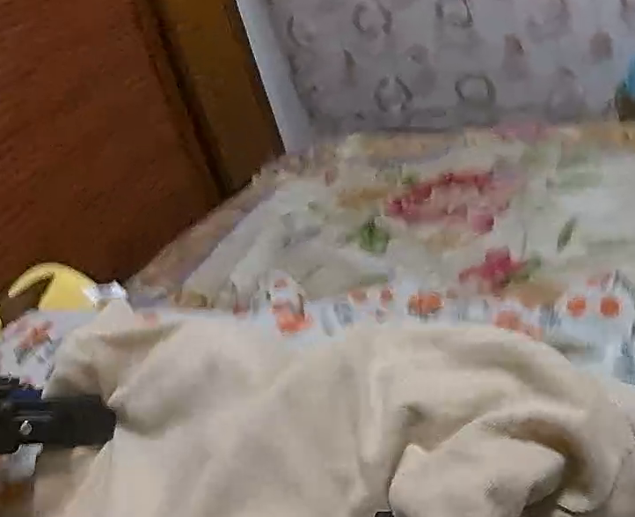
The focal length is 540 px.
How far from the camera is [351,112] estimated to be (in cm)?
221.0

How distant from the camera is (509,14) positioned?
1.696 meters

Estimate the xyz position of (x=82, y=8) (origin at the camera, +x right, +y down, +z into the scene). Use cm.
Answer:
(-57.5, -60.7, 110.4)

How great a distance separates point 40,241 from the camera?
105.8 cm

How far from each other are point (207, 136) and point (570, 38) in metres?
1.203

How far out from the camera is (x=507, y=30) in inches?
68.06

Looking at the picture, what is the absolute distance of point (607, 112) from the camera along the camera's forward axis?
1.673 m

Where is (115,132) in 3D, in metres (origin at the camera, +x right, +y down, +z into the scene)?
(-0.488, -0.317, 1.227)

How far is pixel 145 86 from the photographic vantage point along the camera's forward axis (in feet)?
4.241

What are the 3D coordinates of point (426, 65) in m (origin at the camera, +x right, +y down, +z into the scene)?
(0.365, -0.739, 1.953)

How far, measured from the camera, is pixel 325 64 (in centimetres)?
215.3

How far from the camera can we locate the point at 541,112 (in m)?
1.814

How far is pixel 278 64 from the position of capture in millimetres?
2213
